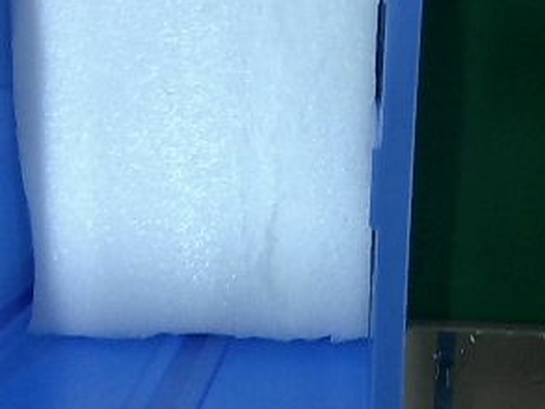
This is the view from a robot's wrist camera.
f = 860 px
How far from the camera would you say the surface at <119, 49> is (centimeters)? Tell me briefly.

The surface at <119, 49> sits 40.2 centimeters from the camera.

Which has the larger depth value, the surface at <395, 205> or the surface at <274, 43>? Answer in a sentence.

Out of the surface at <395, 205> and the surface at <274, 43>, the one further from the camera is the surface at <274, 43>.

What's the camera's distance to the surface at <235, 209> (centimeters)? Answer in a sentence.

Seen from the camera, the surface at <235, 209> lies at a depth of 41.5 centimeters.

Does the surface at <372, 86> sit beyond the 90 centimeters mark from the camera?

No

Depth estimate for the surface at <77, 266>, please. Give it in centimeters. Answer in a sentence.

The range from the camera to the surface at <77, 266> is 43.1 centimeters.

Using depth, how far is the surface at <119, 49> from the surface at <372, 86> (centimeters)? Answer in a sentence.

The direct distance between the surface at <119, 49> and the surface at <372, 86> works out to 11.7 centimeters.

